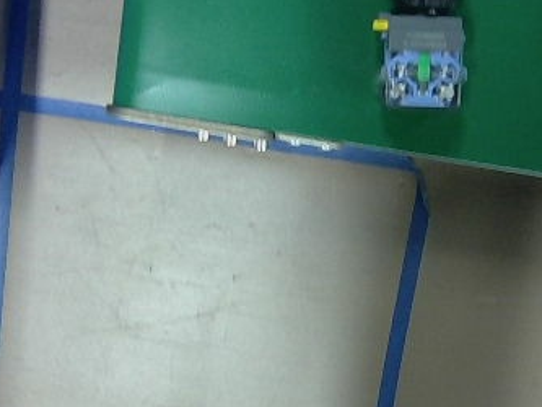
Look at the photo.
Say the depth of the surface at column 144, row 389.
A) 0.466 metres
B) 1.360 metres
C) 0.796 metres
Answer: A) 0.466 metres
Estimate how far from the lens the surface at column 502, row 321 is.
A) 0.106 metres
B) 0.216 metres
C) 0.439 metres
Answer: C) 0.439 metres
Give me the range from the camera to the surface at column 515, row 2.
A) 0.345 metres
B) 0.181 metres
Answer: A) 0.345 metres
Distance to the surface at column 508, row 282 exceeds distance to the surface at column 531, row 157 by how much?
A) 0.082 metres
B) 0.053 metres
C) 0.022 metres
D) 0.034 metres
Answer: A) 0.082 metres
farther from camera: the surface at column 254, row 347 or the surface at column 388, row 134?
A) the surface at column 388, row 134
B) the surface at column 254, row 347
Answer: B) the surface at column 254, row 347
